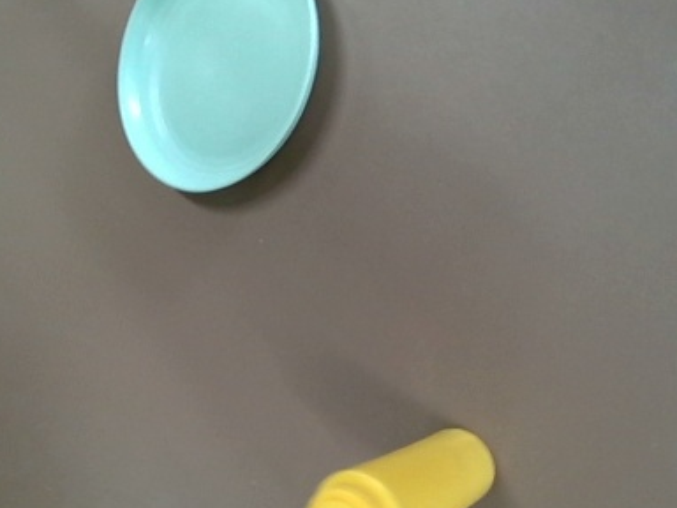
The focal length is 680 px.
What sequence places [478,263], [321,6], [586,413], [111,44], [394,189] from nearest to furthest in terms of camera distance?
[586,413]
[478,263]
[394,189]
[321,6]
[111,44]

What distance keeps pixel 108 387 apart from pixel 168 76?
0.28 m

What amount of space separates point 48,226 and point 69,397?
0.561ft

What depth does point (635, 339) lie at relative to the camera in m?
0.39

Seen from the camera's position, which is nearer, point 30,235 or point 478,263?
point 478,263

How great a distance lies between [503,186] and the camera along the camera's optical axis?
42.6cm

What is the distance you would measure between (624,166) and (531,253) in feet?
0.22

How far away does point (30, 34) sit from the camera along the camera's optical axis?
2.242 ft

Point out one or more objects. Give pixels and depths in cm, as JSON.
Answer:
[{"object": "mint-green plate", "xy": [217, 55], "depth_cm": 54.3}, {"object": "yellow squeeze bottle", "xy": [402, 503], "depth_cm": 31.5}]

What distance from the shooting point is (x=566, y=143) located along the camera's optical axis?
409 millimetres

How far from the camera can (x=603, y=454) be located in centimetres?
38.9

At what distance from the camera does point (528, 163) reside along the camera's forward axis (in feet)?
1.38

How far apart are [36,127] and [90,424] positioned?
30.3 cm

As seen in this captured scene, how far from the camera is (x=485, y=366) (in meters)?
0.43

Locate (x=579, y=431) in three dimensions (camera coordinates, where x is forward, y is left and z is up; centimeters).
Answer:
(39.7, -13.7, -10.2)

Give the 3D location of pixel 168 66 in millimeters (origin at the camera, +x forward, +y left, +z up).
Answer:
(569, 142, 156)

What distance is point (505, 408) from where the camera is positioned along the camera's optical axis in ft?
1.37

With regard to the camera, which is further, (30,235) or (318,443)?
(30,235)
